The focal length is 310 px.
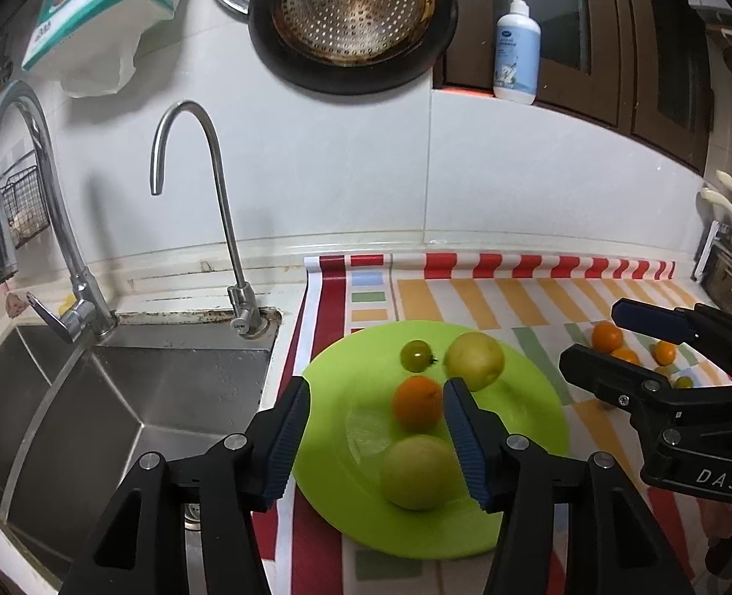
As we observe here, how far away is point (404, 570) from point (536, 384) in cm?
18.5

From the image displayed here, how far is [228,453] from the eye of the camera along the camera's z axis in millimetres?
70

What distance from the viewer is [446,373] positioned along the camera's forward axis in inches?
10.25

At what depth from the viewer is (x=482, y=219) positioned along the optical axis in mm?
388

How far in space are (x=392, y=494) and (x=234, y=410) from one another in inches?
6.91

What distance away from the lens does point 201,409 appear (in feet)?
0.85

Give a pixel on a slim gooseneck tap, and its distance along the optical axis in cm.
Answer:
(221, 185), 25.7 cm

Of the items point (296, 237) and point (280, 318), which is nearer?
point (280, 318)

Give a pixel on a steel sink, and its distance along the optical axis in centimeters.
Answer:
[129,391], 27.0 centimeters

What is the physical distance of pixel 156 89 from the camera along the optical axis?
0.26 m

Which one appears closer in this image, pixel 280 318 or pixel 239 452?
pixel 239 452

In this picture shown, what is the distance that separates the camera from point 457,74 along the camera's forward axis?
332 millimetres

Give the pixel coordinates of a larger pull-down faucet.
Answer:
(56, 198)

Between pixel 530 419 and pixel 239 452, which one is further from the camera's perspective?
pixel 530 419

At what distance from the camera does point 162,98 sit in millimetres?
268

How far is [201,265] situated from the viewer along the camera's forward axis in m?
0.39

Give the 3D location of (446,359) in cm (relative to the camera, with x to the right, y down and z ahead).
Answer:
(6.7, 5.1, 24.7)

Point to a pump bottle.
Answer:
[518,49]

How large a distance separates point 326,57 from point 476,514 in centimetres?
40.5

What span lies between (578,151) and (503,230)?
17.2 cm

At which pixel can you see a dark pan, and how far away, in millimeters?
[346, 79], 266 millimeters

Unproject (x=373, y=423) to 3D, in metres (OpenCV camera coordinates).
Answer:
(0.005, 0.097, 0.223)
